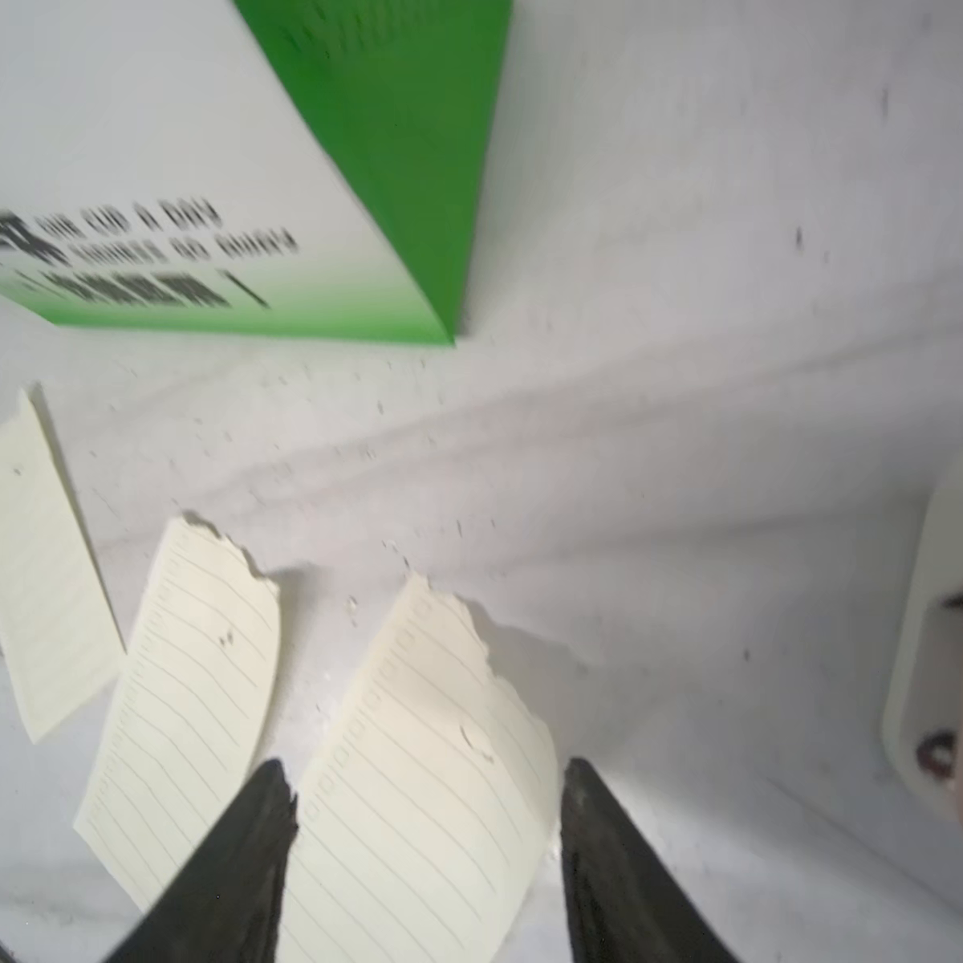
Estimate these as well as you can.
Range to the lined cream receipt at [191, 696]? About 7.8 inches.
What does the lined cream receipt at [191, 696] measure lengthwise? That's around 5.1 inches.
